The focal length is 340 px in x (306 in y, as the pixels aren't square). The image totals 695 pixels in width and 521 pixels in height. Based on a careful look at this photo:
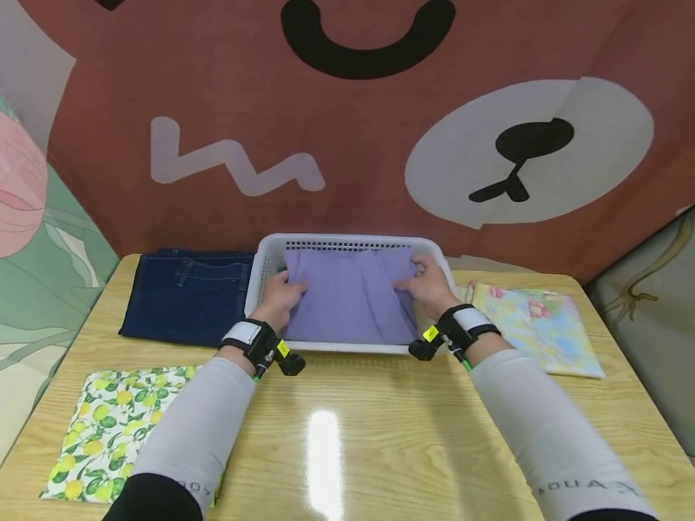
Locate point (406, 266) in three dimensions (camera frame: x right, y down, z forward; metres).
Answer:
(0.107, 0.012, 0.654)

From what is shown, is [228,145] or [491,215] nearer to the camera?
[228,145]

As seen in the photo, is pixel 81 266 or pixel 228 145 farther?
pixel 81 266

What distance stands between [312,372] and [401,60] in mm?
518

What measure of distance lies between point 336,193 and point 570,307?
1.675 feet

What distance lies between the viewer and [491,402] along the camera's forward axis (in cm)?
39.6

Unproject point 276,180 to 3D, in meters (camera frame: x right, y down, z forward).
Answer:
(-0.117, -0.146, 0.549)

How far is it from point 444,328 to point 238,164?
0.41 m

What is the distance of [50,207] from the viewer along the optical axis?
496mm

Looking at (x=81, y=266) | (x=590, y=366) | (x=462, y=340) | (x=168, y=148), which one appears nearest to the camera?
(x=462, y=340)

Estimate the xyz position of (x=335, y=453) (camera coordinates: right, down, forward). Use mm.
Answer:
(-19, 318, 508)

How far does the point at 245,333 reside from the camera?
0.42m

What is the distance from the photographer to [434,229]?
0.66 meters

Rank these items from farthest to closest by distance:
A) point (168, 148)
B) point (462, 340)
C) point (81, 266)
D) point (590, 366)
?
point (590, 366), point (81, 266), point (168, 148), point (462, 340)

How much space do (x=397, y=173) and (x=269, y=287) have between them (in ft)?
0.94

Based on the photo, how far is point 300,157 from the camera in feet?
1.70

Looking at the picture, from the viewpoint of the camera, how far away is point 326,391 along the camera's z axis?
0.56 metres

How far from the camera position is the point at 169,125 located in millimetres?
479

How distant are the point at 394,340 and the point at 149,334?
0.43 meters

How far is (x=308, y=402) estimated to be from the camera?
21.56 inches

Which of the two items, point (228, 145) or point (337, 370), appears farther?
point (337, 370)

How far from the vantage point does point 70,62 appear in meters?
0.39

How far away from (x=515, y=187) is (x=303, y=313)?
0.41 meters
